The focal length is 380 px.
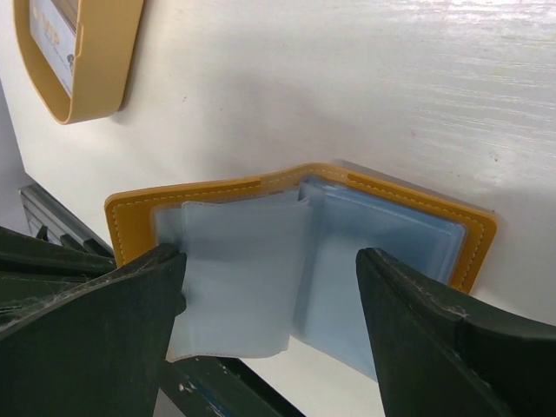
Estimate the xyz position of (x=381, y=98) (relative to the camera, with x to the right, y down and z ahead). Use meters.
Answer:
(0.042, -0.044, 0.151)

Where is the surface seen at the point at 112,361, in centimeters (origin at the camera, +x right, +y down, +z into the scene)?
(-3.8, 3.5, 8.5)

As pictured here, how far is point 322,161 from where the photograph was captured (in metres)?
0.181

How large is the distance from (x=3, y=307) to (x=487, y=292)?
176mm

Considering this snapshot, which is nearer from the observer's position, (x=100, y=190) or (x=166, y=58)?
(x=166, y=58)

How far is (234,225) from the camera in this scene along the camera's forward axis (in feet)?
0.483

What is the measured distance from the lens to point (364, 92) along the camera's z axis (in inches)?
6.11

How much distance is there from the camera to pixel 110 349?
0.084 m

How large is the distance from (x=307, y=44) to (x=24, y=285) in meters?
0.149

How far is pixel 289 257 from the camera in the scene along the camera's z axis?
0.165 meters

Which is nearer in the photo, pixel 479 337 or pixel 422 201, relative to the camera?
pixel 479 337

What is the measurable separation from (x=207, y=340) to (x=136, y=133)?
190 millimetres

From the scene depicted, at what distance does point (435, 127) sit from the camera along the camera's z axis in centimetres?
14.0

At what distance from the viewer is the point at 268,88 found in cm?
19.0

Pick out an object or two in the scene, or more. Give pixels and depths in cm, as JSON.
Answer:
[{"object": "pale card", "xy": [54, 35], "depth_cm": 26.3}, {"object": "light blue sheet", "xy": [236, 278], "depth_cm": 16.2}, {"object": "orange tray", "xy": [97, 78], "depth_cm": 25.3}, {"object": "open holder", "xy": [384, 219], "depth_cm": 14.6}]

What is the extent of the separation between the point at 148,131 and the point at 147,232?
165 mm

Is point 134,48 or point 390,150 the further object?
point 134,48

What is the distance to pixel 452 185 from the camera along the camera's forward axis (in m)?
0.142
